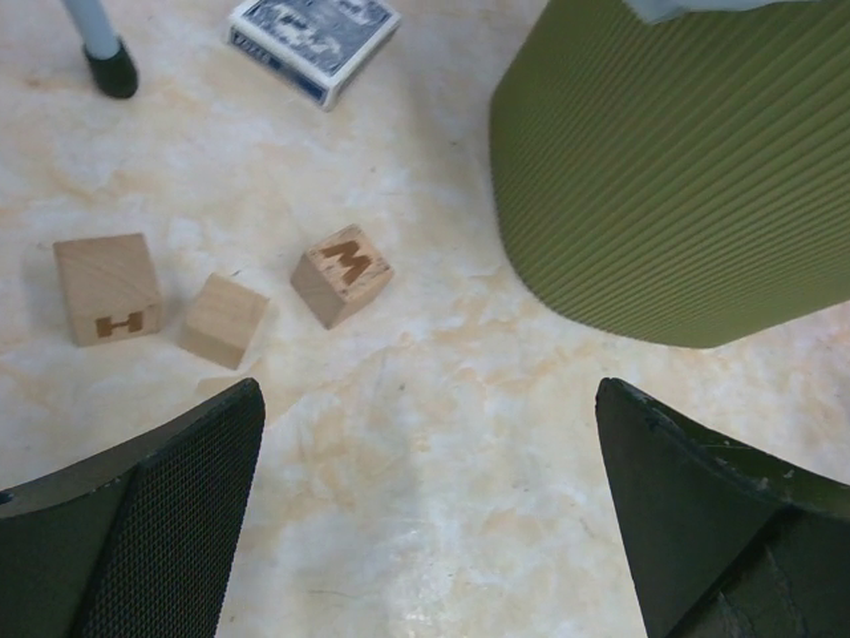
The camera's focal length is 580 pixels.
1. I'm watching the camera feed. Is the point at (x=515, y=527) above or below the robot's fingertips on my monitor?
Below.
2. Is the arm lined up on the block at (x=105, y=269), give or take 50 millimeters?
No.
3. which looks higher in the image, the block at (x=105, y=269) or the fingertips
The block at (x=105, y=269).
